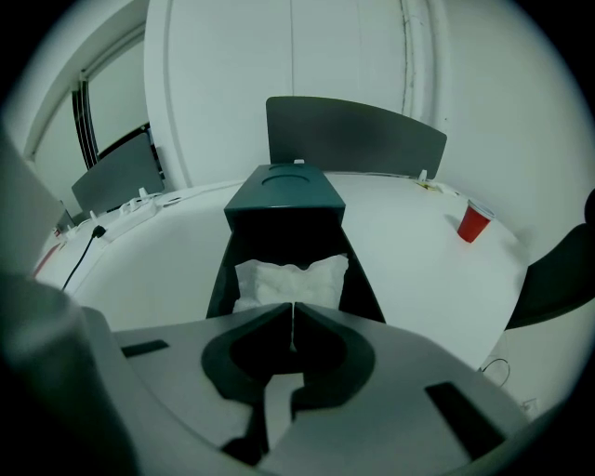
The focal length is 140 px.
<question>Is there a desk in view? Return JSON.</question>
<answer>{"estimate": true}</answer>
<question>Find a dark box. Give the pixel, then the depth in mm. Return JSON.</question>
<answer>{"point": [284, 200], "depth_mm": 177}</answer>
